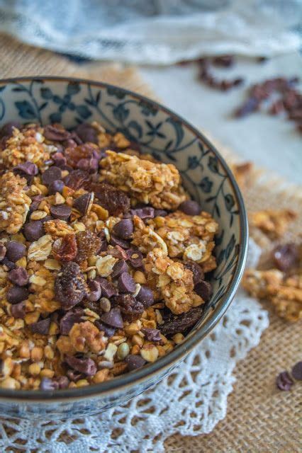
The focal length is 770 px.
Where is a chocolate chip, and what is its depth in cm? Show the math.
Location: (81, 364)
Endpoints: (64, 358), (96, 370)
Size in the image = sqrt((96 - 64)^2 + (370 - 358)^2) = 34 px
Physical size: about 1.2 cm
Depth = focal length * physical size / size in the image = 770 * 1.2 / 34 = 27.2 cm
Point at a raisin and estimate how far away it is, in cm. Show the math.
Location: (70, 286)
Endpoints: (67, 309), (72, 261)
Size in the image = sqrt((72 - 67)^2 + (309 - 261)^2) = 48 px
Physical size: about 1.8 cm
Depth = focal length * physical size / size in the image = 770 * 1.8 / 48 = 28.9 cm
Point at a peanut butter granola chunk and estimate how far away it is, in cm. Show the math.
Location: (144, 180)
Endpoints: (101, 161), (186, 197)
Size in the image = sqrt((186 - 101)^2 + (197 - 161)^2) = 92 px
Physical size: about 3.8 cm
Depth = focal length * physical size / size in the image = 770 * 3.8 / 92 = 31.8 cm
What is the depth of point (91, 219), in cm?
30.5
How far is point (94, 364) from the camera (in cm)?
27.4
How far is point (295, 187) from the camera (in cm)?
41.2
